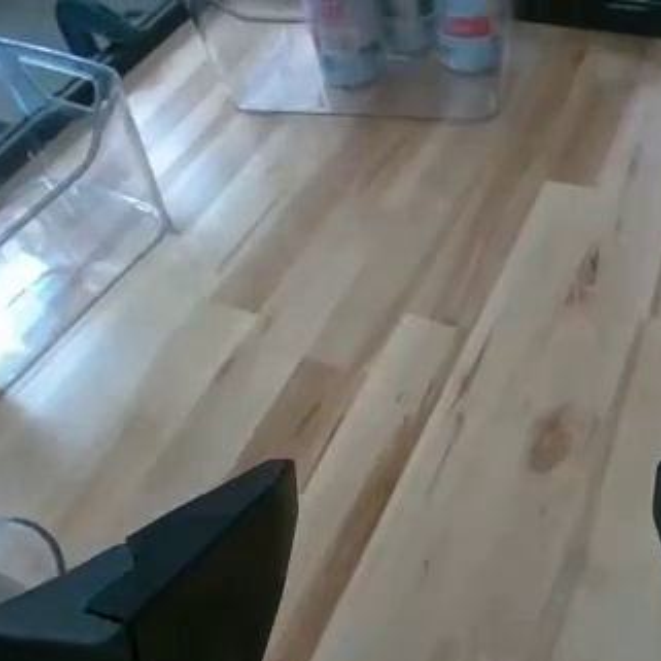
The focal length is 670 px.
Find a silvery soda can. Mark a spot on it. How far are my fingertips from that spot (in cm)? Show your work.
Where the fingertips would meet: pixel (486, 493), depth ≈ 11.0 cm
Silvery soda can: pixel (363, 50), depth ≈ 53.4 cm
Ahead = object depth - fingertip depth = 53.4 - 11.0 = 42.4 cm
Right of the fingertips ≈ -5.9 cm
Down from the fingertips ≈ -28.2 cm
Total distance = √(ahead² + right² + down²) = √(42.4² + (-5.9)² + (-28.2)²) = 51.3 cm
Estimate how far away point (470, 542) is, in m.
0.321
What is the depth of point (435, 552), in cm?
32.0
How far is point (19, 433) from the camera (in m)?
0.385
